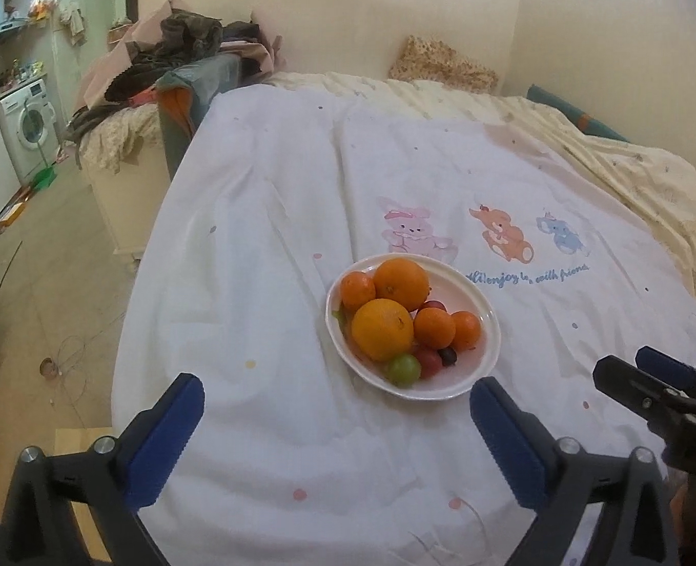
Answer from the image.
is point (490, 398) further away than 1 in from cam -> yes
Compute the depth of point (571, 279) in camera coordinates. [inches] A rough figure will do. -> 17
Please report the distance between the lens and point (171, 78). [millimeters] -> 354
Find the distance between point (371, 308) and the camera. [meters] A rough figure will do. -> 0.30
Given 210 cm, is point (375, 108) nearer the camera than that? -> yes
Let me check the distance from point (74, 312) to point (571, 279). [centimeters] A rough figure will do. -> 142
